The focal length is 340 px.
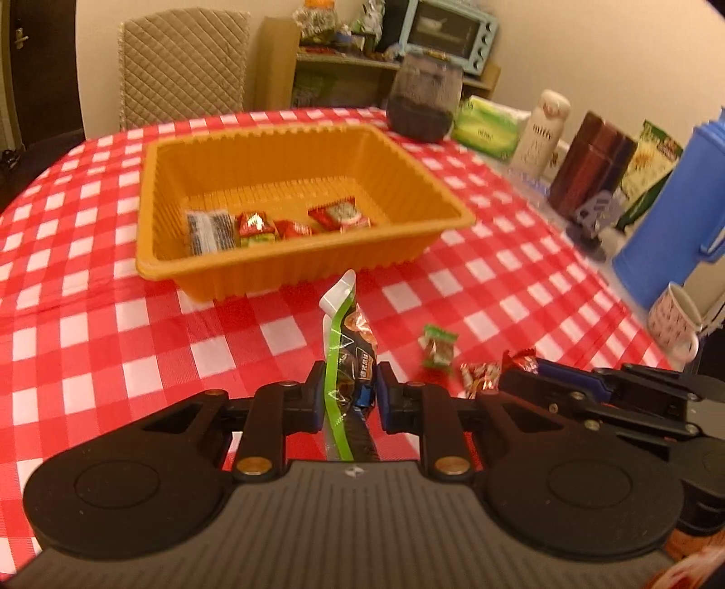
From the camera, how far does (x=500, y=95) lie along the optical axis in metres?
1.21

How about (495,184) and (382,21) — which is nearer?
(495,184)

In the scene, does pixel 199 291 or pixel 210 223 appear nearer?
pixel 199 291

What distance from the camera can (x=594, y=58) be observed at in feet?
2.49

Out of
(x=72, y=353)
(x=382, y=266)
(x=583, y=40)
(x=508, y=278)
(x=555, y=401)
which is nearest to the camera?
(x=555, y=401)

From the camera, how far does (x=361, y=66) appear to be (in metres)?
1.30

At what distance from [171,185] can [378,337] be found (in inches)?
10.47

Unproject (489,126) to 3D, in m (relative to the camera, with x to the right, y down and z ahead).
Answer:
(0.284, -0.336, 0.611)

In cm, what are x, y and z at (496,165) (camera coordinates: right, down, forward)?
(29.3, -24.8, 61.5)

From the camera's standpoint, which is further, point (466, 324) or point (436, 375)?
point (466, 324)

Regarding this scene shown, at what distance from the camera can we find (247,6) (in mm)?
905

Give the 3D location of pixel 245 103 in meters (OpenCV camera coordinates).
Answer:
(-0.446, -0.760, 1.204)

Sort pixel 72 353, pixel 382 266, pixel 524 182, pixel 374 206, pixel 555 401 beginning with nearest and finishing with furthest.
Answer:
pixel 555 401, pixel 72 353, pixel 382 266, pixel 374 206, pixel 524 182

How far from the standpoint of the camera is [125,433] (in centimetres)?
6.0

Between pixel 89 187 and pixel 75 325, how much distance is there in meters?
0.23

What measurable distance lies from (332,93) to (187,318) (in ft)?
4.67

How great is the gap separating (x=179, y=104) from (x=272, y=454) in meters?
1.19

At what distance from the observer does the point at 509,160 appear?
25.04 inches

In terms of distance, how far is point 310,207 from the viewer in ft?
1.21

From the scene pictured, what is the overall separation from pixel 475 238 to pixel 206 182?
0.33 m

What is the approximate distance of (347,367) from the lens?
0.15 metres

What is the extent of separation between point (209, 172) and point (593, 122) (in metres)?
0.60

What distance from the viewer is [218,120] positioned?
506mm
